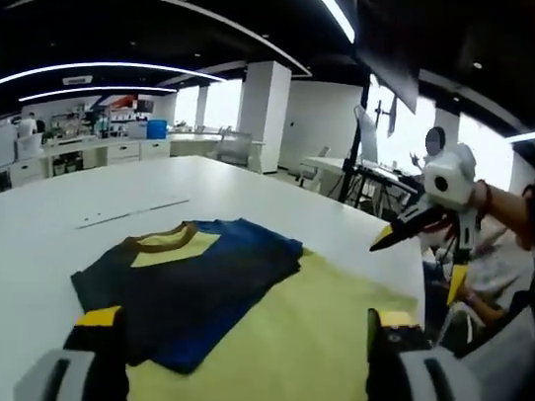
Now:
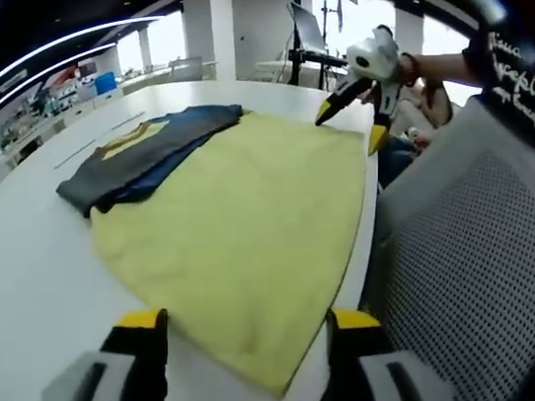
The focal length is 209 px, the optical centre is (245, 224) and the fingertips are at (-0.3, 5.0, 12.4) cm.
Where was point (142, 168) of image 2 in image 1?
[184, 317]
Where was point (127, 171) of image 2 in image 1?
[164, 313]
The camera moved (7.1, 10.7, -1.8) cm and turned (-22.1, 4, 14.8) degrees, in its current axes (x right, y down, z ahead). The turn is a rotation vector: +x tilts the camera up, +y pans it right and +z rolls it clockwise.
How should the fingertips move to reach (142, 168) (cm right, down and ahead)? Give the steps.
Same point in image 1: (184, 317)
Lens distortion: too large to triangulate
Estimated depth ~ 24.0 cm
Right of the camera ~ -13.3 cm
Down from the camera ~ -7.2 cm
From the fingertips = (right, down, depth) - fingertips = (-13.3, -7.2, 24.0) - (-0.3, 5.0, 12.4) = (-13.0, -12.2, 11.6) cm
Would closing now pinch that exact spot? no
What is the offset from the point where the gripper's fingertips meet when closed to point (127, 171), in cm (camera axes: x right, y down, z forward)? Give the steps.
Same point in image 1: (164, 313)
Lens distortion: too large to triangulate
Estimated depth ~ 23.9 cm
Right of the camera ~ -15.6 cm
Down from the camera ~ -7.0 cm
From the fingertips = (right, down, depth) - fingertips = (-15.6, -7.0, 23.9) - (-0.3, 5.0, 12.4) = (-15.3, -12.0, 11.5) cm
Would closing now pinch that exact spot? no
